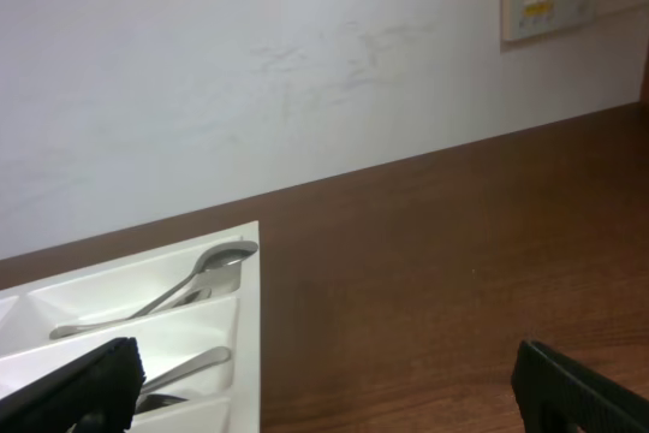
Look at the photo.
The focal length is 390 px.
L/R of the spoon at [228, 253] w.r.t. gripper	left
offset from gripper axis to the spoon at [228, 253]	left 3.8 in, down 5.0 in
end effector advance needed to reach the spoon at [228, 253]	10.6 in
